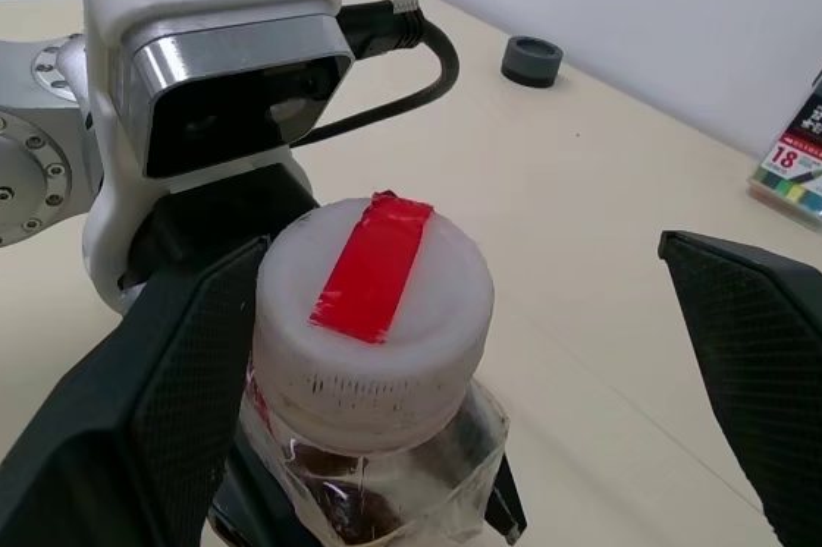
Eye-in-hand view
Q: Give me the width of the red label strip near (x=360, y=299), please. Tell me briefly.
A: The width of the red label strip near (x=360, y=299) is 0.012 m.
